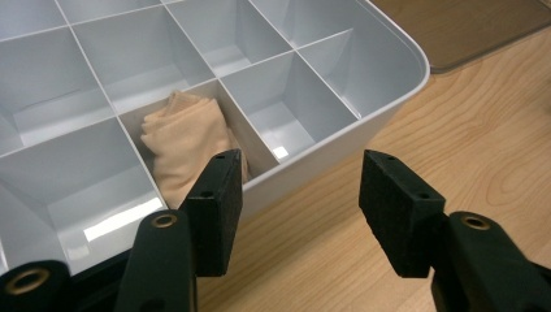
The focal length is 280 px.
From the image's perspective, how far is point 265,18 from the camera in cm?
21.1

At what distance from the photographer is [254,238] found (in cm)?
18.7

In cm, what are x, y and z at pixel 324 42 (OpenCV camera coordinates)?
(3.6, -8.6, 21.2)

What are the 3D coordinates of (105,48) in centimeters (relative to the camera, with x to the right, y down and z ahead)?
(-12.2, -7.7, 20.0)

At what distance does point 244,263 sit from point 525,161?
0.887ft

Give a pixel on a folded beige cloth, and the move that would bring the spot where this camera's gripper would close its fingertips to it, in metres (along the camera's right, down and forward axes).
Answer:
(185, 139), offset (-0.061, -0.017, 0.047)

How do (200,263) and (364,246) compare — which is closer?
(200,263)

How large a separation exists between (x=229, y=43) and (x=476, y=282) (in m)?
0.26

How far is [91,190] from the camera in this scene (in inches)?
7.19

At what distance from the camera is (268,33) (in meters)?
0.22

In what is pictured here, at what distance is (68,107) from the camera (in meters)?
0.21

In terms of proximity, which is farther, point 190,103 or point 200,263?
point 190,103

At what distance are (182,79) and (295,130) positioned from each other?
0.345 feet

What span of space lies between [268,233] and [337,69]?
15.5 centimetres

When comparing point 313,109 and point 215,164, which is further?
point 313,109

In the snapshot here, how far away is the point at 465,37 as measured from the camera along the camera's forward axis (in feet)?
1.12

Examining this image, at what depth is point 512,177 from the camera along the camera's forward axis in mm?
247

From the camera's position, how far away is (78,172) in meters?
0.17
